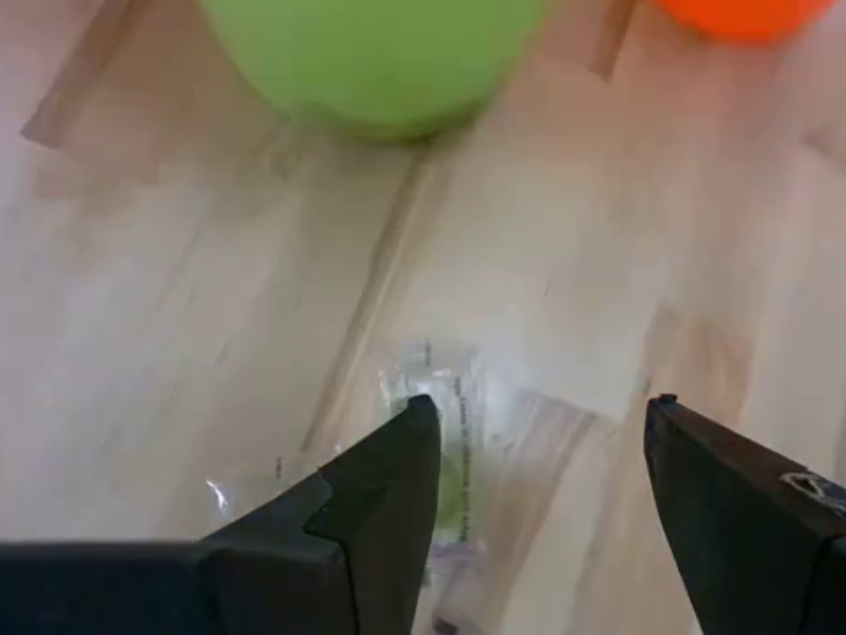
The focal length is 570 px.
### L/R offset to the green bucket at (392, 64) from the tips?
From here, 3.7 cm to the left.

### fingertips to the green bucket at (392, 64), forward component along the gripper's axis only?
Looks like 6.9 cm.

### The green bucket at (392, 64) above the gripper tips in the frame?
Yes.

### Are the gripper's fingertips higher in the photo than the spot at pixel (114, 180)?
No.

